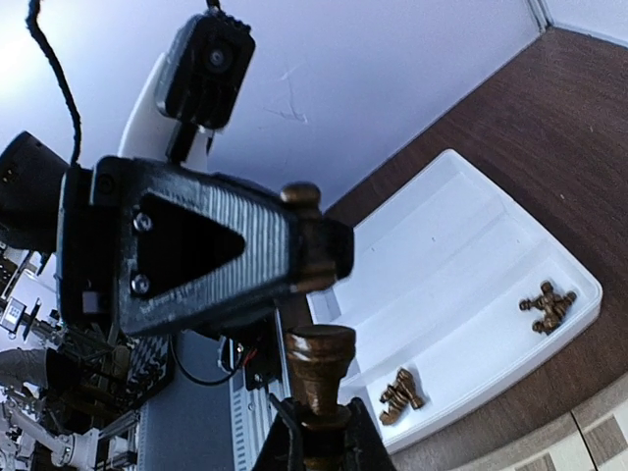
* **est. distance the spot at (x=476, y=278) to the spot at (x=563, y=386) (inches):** 5.8
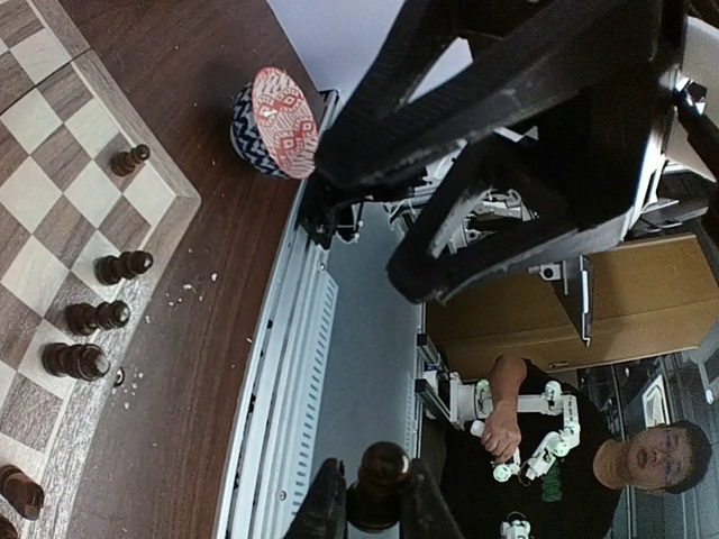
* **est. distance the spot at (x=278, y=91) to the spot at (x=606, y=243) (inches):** 14.1
